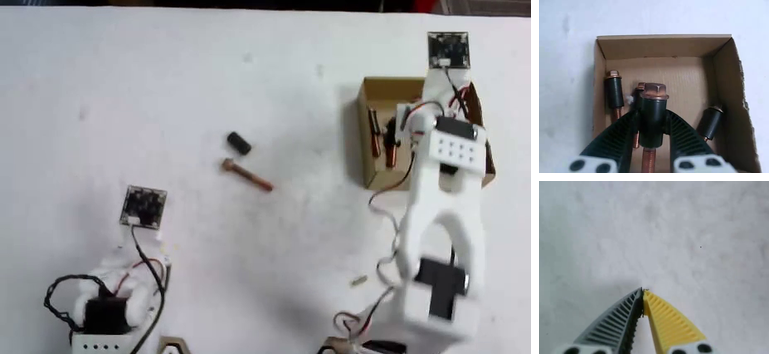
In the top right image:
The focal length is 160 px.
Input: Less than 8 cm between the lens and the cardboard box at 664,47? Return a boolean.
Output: false
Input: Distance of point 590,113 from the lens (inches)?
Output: 7.7 in
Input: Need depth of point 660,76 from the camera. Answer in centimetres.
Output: 21.1 cm
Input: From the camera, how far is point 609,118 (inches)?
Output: 7.7 in
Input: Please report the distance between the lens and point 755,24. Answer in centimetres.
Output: 23.9 cm
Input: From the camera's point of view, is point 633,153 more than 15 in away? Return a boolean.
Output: false
